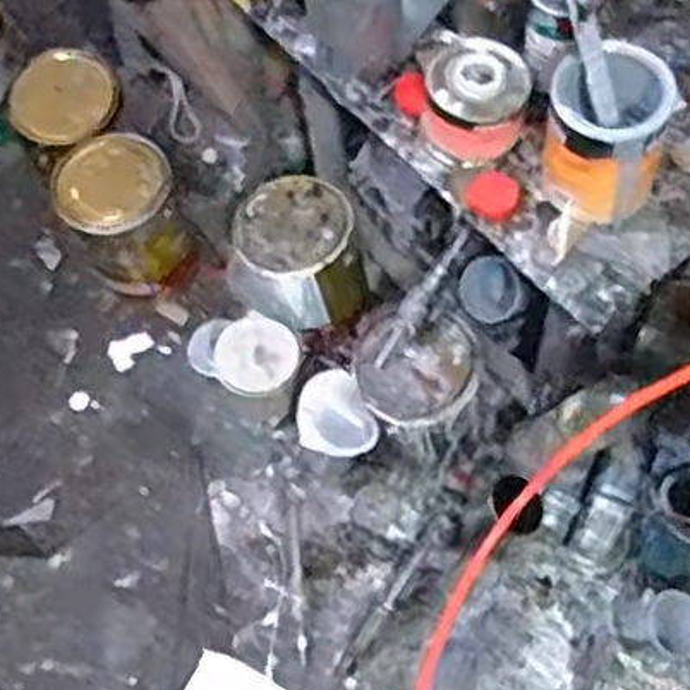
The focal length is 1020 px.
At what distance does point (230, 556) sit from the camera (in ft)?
4.663

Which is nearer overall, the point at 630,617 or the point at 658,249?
the point at 658,249

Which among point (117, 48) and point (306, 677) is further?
point (117, 48)

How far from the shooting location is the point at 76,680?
1.388m

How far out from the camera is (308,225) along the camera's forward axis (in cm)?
142.7

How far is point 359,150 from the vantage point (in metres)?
1.400

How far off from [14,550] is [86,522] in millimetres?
98

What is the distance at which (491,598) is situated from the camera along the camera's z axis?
1.356 m

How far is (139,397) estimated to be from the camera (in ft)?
5.050

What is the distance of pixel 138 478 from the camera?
1.462 m

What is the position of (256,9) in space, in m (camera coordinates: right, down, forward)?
(-0.093, -0.360, 1.118)

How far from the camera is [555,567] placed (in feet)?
4.459

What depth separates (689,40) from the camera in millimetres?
1064

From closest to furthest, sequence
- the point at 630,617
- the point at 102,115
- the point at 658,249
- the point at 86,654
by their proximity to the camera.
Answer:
1. the point at 658,249
2. the point at 630,617
3. the point at 86,654
4. the point at 102,115

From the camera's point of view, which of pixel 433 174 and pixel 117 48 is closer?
pixel 433 174

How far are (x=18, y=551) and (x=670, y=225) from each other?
97.1cm

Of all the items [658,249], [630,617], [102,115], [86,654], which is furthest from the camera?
[102,115]

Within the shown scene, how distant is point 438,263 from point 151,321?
52.0 cm

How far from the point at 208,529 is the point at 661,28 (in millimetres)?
873

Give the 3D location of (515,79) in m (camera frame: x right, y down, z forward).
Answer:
(0.166, -0.258, 0.987)

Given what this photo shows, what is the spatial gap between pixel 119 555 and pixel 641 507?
0.706 metres

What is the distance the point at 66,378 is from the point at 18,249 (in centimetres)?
24.3

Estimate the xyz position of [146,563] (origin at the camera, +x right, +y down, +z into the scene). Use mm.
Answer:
(-269, 300, 1429)
